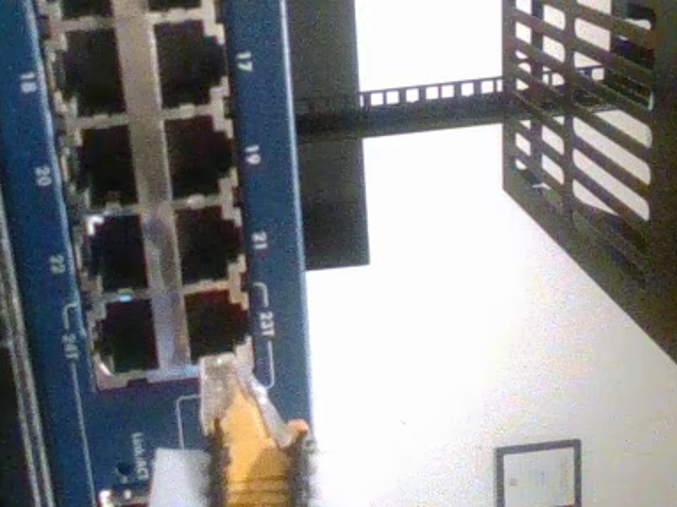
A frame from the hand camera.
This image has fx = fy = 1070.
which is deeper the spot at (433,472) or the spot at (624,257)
the spot at (433,472)
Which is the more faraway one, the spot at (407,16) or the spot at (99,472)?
the spot at (407,16)
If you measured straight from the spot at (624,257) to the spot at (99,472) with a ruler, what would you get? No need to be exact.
13 inches
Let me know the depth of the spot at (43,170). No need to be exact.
6 inches
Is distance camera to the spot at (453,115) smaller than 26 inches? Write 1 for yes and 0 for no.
0
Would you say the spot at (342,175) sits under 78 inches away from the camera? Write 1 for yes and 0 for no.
0
